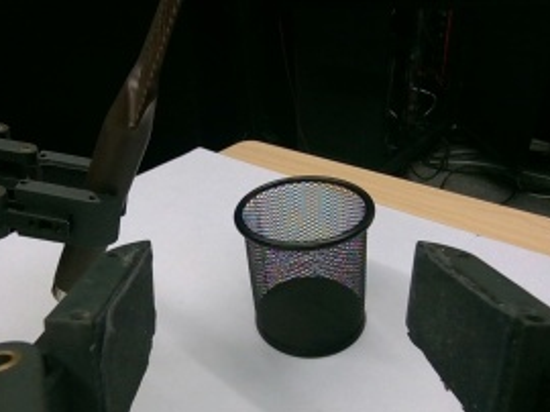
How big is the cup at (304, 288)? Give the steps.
Actual size ≈ 12.7 cm
Opposite edges: (304, 176), (304, 355)
Size in the image = 355 − 176 = 179 px
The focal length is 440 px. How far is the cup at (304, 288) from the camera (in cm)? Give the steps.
Depth = focal length × actual size ÷ size in the image = 440 × 12.7 ÷ 179 = 31.2 cm
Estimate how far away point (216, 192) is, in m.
0.527
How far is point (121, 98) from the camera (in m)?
0.158
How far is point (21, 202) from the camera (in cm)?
17.0
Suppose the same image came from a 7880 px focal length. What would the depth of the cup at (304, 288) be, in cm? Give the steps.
Depth = focal length × actual size ÷ size in the image = 7880 × 12.7 ÷ 179 = 559.1 cm
